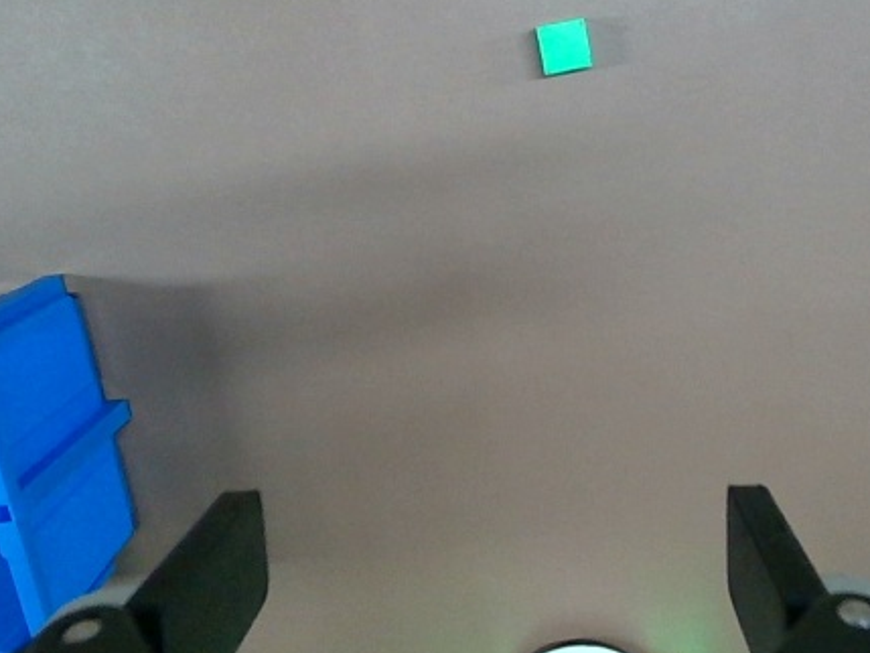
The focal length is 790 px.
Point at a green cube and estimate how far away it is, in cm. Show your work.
Location: (564, 41)
Edges: (560, 23), (568, 71)
Size in the image = sqrt((568 - 560)**2 + (71 - 23)**2) = 49 px
Actual size ~ 3.5 cm
Depth = focal length * actual size / size in the image = 790 * 3.5 / 49 = 56.4 cm
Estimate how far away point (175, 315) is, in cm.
65.2
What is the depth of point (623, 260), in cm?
63.4
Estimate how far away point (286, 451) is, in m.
0.68
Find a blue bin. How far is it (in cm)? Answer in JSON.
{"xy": [13, 508], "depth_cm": 52.5}
